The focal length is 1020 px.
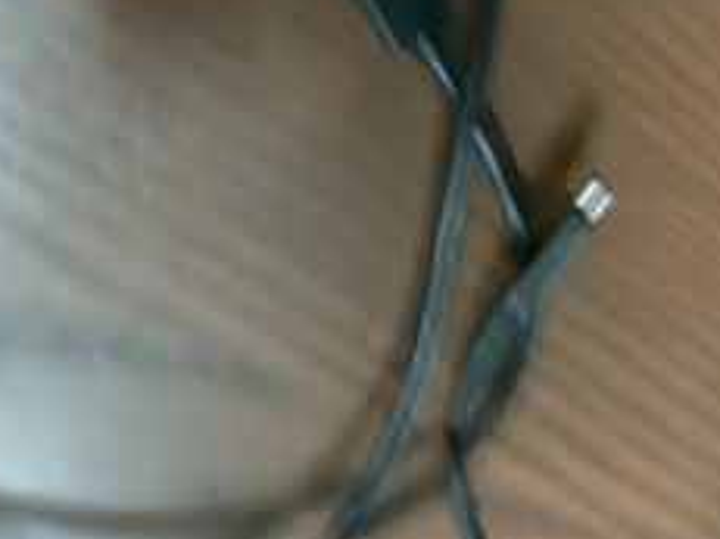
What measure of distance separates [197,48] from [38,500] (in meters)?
0.100

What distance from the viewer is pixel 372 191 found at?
0.650 ft

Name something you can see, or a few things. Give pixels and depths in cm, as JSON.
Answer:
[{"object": "small plug", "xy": [587, 204], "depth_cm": 21.0}]

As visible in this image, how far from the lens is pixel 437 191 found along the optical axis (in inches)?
7.93

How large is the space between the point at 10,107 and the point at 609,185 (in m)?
0.117

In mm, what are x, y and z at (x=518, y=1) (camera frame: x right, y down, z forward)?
(30, -50, 188)

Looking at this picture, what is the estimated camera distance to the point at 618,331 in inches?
8.93

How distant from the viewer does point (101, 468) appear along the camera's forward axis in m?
0.211

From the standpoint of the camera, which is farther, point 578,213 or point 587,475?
point 587,475

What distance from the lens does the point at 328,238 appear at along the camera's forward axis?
7.89 inches

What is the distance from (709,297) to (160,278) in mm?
122

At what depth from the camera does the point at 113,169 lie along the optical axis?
184mm

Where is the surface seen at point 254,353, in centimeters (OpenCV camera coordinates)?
(-2.2, 1.7, 20.8)

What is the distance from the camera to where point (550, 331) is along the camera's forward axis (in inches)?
8.75

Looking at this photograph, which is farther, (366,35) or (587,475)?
(587,475)

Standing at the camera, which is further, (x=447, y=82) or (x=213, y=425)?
(x=213, y=425)

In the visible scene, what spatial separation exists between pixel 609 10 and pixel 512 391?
0.085 meters

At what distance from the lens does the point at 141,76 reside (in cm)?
17.8
